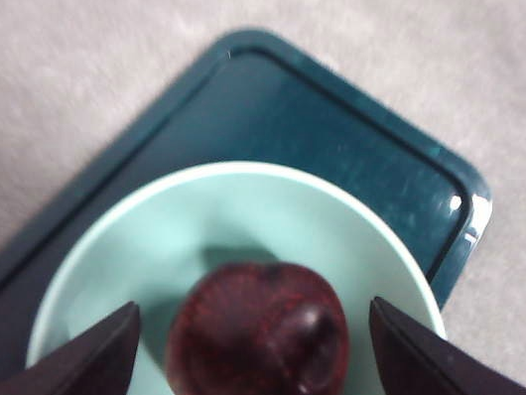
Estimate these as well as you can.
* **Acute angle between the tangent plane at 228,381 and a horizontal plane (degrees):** 31
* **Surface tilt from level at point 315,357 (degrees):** 25
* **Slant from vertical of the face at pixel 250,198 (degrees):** 17
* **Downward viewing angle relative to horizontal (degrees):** 66
